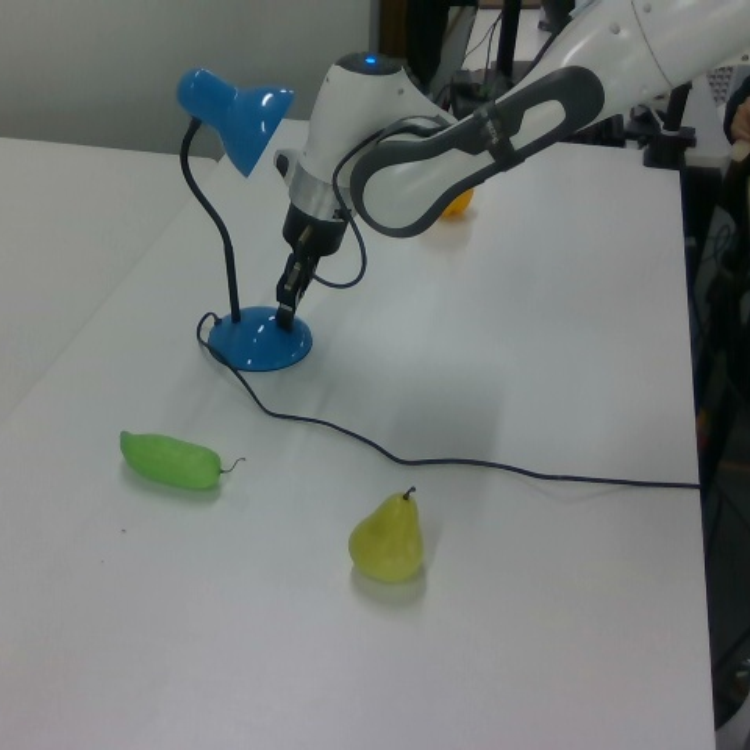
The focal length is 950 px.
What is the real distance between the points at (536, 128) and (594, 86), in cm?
6.1
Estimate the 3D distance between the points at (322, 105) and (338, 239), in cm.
16.9
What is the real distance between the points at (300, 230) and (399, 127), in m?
0.176
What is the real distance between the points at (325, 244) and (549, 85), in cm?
33.1
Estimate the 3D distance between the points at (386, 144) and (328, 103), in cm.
9.5
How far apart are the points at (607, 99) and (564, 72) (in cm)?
4.8
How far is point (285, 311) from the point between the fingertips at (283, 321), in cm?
2.8
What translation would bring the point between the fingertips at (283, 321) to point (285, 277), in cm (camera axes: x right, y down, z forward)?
0.0, -5.1, -5.9
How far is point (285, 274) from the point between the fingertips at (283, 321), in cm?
8.3
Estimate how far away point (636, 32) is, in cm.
86.0
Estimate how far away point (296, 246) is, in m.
1.133
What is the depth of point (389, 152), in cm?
95.1
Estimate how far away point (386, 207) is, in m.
0.958
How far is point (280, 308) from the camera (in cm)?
121.9
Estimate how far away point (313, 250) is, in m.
1.129
